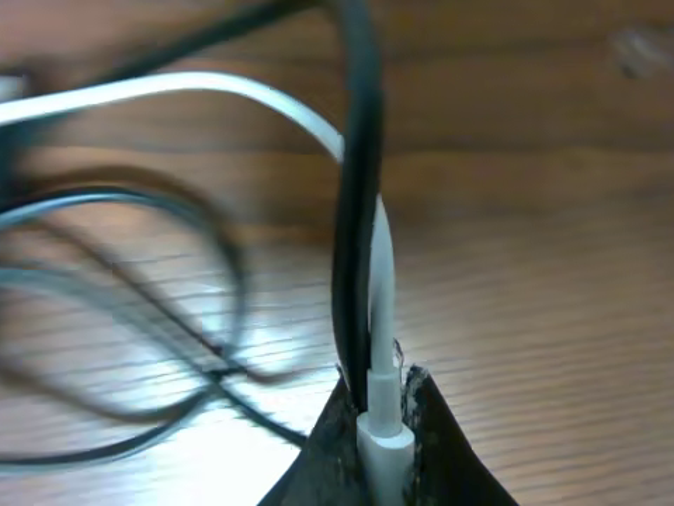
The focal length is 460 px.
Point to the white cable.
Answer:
(381, 294)

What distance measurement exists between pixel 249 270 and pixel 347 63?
65mm

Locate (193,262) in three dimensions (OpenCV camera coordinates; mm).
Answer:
(-41, 3, 135)

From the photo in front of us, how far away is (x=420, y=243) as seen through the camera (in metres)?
0.14

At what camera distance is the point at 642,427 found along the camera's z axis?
14.9 cm

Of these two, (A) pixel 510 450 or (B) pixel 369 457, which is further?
(A) pixel 510 450

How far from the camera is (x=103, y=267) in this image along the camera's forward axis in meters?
0.13

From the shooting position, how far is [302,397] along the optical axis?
0.14 m

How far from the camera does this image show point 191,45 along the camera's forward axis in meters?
0.13

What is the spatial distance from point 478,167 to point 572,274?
1.84 inches

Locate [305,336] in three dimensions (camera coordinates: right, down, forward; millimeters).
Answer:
(-9, 25, 139)

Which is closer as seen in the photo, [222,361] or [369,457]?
[369,457]

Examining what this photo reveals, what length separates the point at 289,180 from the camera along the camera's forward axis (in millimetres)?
132

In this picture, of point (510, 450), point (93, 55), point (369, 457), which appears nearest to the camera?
point (369, 457)

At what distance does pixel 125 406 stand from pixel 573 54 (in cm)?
17.0

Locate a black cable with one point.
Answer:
(355, 167)

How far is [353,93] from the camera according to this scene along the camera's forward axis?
0.13 m

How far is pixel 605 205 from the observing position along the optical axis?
0.451 ft

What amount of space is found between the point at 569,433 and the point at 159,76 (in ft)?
0.55
